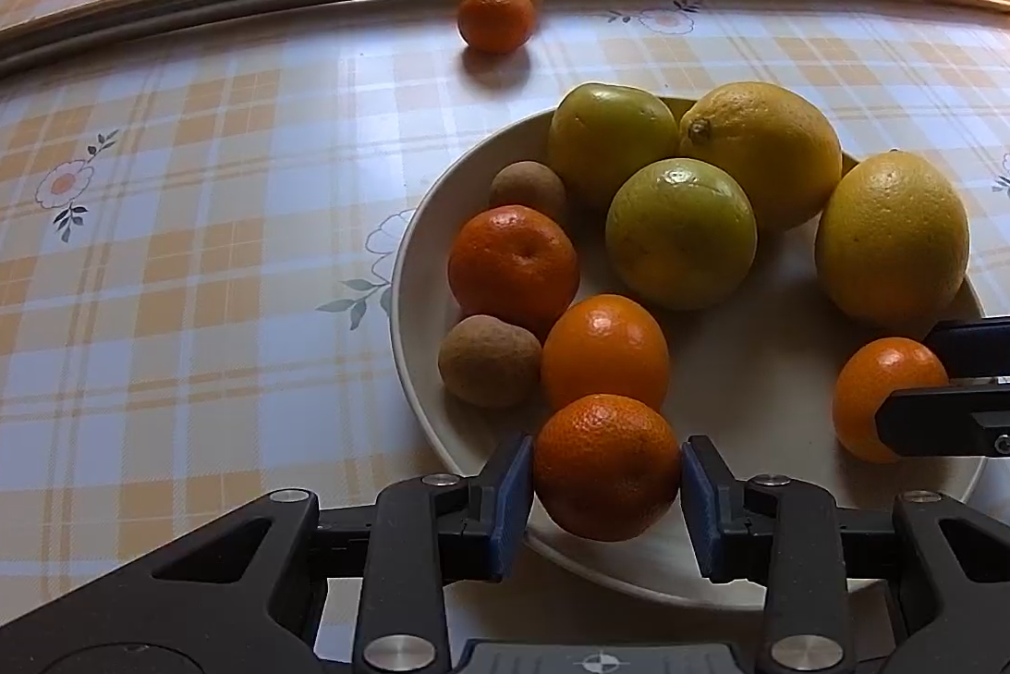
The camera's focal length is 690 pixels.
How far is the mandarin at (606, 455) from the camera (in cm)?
14.9
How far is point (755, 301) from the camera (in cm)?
23.6
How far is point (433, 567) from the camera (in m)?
0.078
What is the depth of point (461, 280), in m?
0.196
